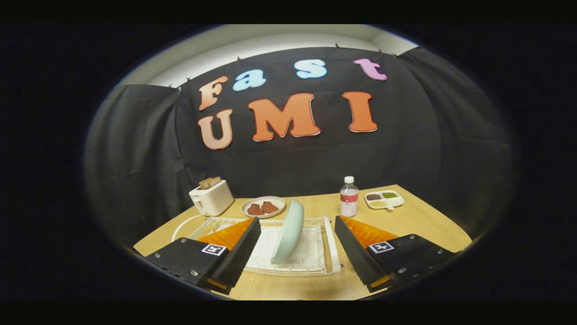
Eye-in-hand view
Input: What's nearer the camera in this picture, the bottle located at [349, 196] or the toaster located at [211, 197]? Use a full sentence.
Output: The bottle located at [349, 196] and the toaster located at [211, 197] differ in depth, and the closer of them is the bottle.
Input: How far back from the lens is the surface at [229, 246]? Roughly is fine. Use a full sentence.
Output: The range from the camera to the surface at [229, 246] is 8 cm.
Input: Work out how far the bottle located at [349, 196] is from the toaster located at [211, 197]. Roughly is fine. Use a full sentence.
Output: Measured point to point, the bottle located at [349, 196] and the toaster located at [211, 197] are 55 cm apart.
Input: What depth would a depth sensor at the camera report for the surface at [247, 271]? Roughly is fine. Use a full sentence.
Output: From the viewpoint of this photo, the surface at [247, 271] is 25 cm away.
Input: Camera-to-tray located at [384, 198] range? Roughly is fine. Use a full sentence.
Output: The tray located at [384, 198] sits 51 cm from the camera.
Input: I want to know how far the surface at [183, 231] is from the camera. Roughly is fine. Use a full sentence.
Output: From the viewpoint of this photo, the surface at [183, 231] is 45 cm away.
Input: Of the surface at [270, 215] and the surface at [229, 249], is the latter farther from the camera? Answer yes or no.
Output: no
